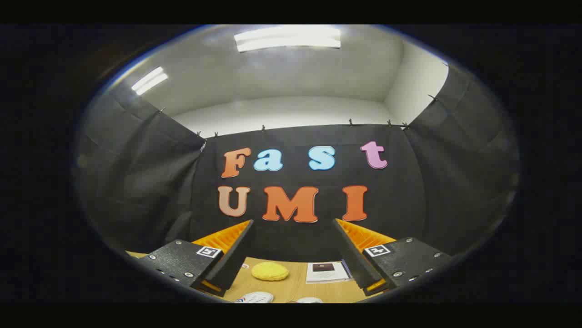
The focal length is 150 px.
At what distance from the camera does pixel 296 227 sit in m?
0.796

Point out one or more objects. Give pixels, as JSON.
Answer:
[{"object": "tabletop", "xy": [291, 284]}]

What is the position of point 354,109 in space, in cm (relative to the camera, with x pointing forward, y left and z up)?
(209.3, -95.3, 112.0)

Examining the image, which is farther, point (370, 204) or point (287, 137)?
point (287, 137)

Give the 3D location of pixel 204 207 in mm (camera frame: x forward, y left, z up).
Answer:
(928, 673, -322)

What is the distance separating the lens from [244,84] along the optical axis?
1.786 metres

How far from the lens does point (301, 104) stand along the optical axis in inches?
82.84

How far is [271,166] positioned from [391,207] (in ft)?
2.769

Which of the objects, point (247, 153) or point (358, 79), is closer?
point (247, 153)

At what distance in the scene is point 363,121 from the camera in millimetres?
1995

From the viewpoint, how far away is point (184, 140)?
38.23 inches

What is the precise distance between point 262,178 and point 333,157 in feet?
1.592

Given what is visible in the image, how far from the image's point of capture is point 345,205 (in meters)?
0.820

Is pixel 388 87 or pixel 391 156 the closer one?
pixel 391 156

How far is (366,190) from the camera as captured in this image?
83.9 centimetres

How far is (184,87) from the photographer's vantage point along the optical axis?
1487 millimetres

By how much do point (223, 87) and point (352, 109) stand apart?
209.2 centimetres

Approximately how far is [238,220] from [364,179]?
0.852m
